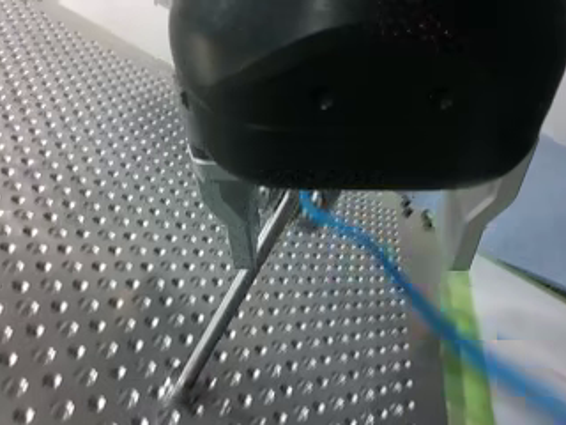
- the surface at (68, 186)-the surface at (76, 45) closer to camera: surface at (68, 186)
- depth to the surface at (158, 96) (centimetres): 56.0
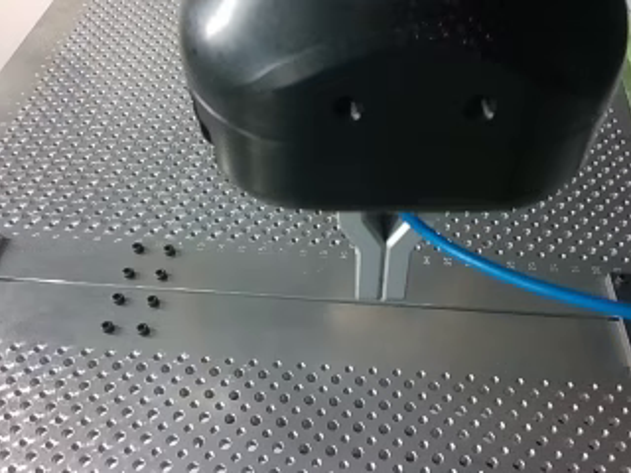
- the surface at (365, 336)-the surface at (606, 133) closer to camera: surface at (365, 336)
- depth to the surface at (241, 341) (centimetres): 51.1
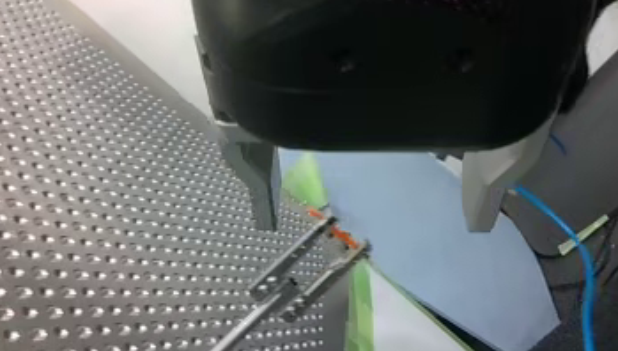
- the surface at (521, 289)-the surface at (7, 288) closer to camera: surface at (7, 288)
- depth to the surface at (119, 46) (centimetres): 68.3
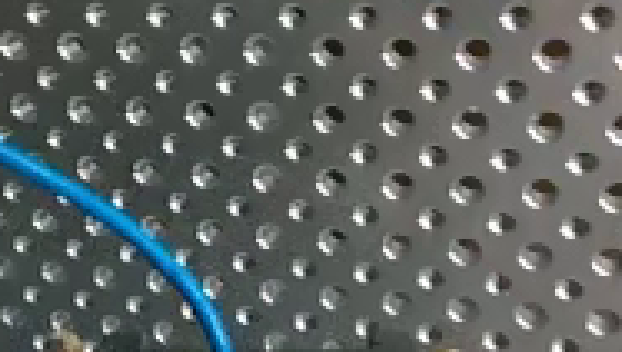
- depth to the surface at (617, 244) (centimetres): 29.1
